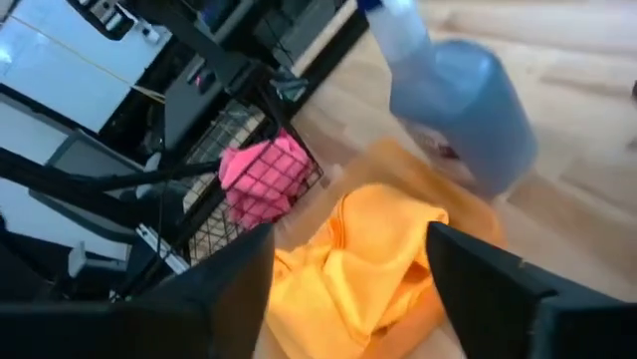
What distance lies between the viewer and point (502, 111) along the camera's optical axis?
270 mm

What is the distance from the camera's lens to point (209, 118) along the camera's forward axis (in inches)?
40.15

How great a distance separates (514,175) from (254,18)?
903 mm

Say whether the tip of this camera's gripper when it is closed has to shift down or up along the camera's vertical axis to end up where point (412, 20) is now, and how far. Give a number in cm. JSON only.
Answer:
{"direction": "up", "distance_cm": 13.6}

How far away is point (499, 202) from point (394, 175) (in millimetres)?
115

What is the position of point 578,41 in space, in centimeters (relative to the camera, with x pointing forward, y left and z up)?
(35.0, -27.6, 15.2)

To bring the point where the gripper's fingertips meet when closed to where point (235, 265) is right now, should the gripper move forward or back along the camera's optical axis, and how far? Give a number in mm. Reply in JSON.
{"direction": "back", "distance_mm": 36}

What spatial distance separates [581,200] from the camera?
0.905 ft

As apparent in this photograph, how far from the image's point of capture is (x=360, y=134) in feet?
1.714

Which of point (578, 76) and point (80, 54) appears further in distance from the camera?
point (80, 54)

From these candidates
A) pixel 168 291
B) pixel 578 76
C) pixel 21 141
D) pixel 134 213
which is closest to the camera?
pixel 168 291

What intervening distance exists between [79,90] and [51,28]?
0.549 metres

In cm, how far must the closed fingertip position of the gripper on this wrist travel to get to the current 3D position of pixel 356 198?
26.1

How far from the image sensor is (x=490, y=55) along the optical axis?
0.264m

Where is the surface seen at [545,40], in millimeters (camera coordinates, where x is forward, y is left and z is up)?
(378, -260, 166)

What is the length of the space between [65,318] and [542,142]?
1.255 ft

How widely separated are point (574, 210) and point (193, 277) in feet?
1.048

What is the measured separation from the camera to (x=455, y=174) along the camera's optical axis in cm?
32.0

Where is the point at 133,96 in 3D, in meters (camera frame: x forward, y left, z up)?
(3.305, 1.974, 0.871)

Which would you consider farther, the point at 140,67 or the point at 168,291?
the point at 140,67

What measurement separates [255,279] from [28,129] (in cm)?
403.9

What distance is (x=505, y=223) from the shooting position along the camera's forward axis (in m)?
0.308

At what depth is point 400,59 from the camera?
0.260 meters

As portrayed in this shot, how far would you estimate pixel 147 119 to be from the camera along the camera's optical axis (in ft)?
11.272

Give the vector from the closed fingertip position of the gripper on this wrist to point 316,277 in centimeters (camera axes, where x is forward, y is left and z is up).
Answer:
(17.7, 1.9, -6.7)

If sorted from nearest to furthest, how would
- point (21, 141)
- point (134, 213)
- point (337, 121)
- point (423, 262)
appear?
point (423, 262) < point (337, 121) < point (134, 213) < point (21, 141)

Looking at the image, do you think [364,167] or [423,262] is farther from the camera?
[364,167]
